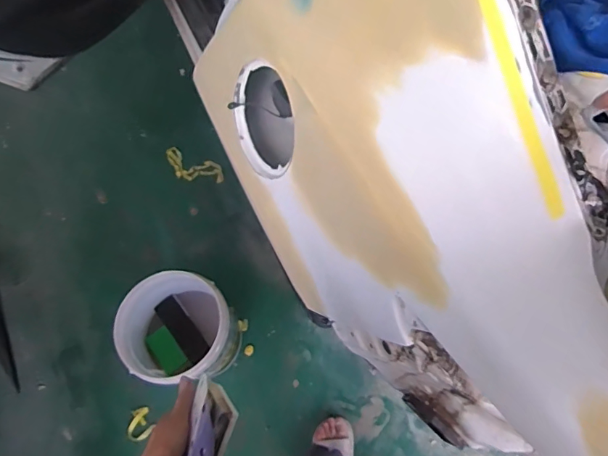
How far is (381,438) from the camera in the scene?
1336mm

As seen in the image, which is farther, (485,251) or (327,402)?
(327,402)

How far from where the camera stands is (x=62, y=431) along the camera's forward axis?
4.625 feet

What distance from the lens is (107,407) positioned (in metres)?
1.459

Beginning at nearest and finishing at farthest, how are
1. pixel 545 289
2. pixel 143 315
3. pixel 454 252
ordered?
pixel 545 289
pixel 454 252
pixel 143 315

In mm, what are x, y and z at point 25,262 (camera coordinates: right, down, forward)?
(-987, 123, 1634)

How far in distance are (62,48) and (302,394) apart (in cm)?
125.4

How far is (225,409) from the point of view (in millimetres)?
507

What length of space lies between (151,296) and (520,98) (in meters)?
1.111

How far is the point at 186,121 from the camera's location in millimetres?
1760

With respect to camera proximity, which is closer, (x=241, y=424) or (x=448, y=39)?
(x=448, y=39)

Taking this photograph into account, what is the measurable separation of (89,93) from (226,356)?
1097 mm

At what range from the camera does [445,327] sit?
52.3 cm

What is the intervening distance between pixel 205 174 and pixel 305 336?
0.697m

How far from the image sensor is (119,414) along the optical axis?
147.0 centimetres

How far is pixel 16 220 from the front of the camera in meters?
1.677

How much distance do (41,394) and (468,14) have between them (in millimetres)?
1580

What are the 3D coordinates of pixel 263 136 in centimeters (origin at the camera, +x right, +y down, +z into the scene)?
(-7.1, -15.9, 78.4)

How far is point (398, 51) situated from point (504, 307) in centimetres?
30.6

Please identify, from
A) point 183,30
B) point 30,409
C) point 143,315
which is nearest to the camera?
point 143,315

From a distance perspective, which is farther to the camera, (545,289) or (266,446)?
(266,446)

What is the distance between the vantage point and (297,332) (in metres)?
1.450

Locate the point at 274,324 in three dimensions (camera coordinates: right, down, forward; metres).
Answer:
(-0.094, 0.314, 1.468)
